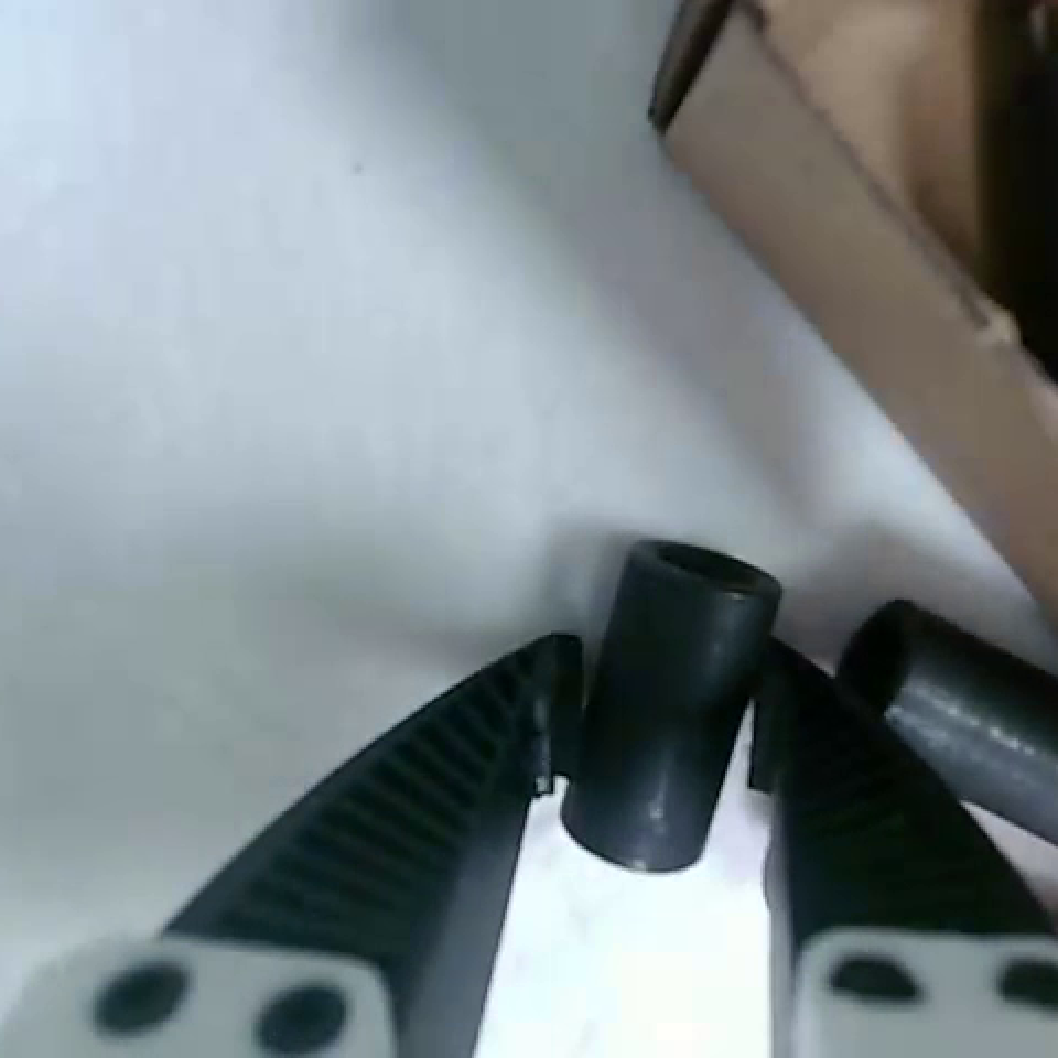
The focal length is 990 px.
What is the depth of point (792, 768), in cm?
10.7
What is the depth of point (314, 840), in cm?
9.5
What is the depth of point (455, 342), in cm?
13.5
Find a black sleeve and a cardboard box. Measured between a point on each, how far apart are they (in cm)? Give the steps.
Black sleeve: at (677, 640), depth ≈ 12.1 cm
Cardboard box: at (887, 245), depth ≈ 10.5 cm
Offset in the image plane ≈ 4.9 cm
Depth offset = 12.1 − 10.5 = 1.6 cm
Straight-line distance = √(offset in the image plane² + depth offset²) = √(4.9² + 1.6²) = 5.2 cm
